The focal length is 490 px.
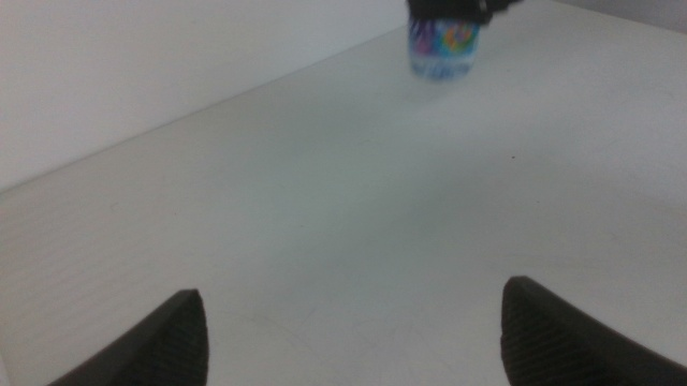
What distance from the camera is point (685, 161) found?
46.4 cm

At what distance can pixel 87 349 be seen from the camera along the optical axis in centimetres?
39.8

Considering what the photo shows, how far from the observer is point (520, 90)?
0.62 meters

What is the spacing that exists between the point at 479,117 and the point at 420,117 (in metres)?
0.07

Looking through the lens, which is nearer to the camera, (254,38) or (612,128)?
(612,128)

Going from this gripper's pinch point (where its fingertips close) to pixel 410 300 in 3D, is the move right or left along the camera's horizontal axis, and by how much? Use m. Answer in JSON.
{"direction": "right", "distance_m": 0.050}

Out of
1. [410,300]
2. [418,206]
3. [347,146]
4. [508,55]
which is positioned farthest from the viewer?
[508,55]

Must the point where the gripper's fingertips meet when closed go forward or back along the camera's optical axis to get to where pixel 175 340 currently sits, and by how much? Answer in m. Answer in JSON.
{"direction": "back", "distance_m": 0.023}

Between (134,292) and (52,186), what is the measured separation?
23.4 cm

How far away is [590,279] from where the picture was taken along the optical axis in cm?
38.2

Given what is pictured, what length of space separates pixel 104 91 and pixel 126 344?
562 millimetres

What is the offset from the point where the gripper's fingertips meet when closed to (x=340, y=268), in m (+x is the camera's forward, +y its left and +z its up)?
(0.308, 0.006, -0.035)

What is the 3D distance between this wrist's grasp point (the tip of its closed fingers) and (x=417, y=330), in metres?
0.26

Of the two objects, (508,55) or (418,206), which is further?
(508,55)

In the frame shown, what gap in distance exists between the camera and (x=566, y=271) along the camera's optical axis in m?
0.39

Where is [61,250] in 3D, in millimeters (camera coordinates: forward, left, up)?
(501, 288, -59)

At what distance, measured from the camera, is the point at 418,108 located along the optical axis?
62.5 centimetres

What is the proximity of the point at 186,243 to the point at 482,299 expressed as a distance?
0.28 meters

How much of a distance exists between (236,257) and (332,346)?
0.14m

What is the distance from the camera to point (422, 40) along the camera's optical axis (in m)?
0.43

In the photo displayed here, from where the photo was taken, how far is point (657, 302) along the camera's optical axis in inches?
14.15

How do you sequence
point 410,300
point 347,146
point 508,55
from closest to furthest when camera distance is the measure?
1. point 410,300
2. point 347,146
3. point 508,55

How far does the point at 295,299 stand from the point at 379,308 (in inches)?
2.80

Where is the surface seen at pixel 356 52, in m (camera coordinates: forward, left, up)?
(0.763, -0.022, 0.222)

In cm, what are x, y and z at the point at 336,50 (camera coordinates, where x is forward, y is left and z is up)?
(73.9, 1.0, 21.6)

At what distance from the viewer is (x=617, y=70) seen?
613mm

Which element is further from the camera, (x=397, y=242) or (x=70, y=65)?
(x=70, y=65)
